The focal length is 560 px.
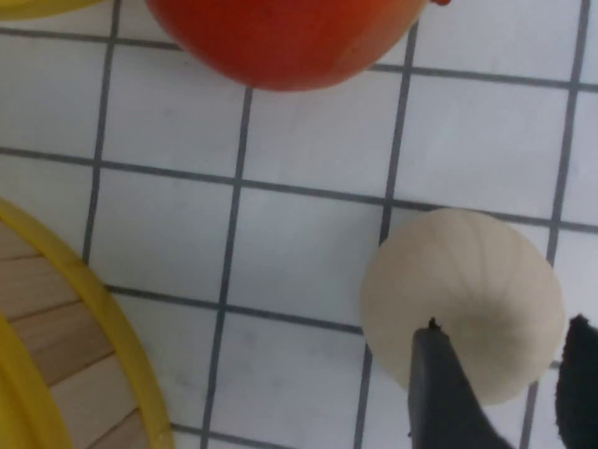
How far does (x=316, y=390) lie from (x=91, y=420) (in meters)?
0.07

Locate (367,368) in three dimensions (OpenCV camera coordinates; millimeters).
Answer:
(21, 44, 172)

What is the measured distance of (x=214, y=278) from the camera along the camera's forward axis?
0.587ft

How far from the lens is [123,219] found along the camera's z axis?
0.18 meters

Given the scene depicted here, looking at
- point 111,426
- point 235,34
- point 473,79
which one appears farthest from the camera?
point 473,79

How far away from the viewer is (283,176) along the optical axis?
0.18 metres

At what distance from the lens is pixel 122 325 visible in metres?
0.18

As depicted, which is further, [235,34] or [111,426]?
[111,426]

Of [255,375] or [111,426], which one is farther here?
[255,375]

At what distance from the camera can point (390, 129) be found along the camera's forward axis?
0.566ft

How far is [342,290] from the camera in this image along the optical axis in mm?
174

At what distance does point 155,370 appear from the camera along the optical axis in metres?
0.18

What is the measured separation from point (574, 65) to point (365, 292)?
89 mm

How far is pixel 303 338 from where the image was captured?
6.89 inches

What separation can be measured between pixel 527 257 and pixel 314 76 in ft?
0.22

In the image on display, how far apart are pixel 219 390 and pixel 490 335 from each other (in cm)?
8.5

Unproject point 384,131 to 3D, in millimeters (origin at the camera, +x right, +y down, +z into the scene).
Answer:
(26, -28, 173)

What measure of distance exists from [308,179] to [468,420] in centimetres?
10.3

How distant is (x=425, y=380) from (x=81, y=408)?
0.09m

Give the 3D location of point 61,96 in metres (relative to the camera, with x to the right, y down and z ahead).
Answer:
(-0.079, -0.042, 0.186)

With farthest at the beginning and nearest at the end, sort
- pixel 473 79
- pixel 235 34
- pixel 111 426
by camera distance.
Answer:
pixel 473 79 → pixel 111 426 → pixel 235 34

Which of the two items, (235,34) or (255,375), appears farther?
(255,375)

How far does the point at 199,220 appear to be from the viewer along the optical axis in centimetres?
18.0
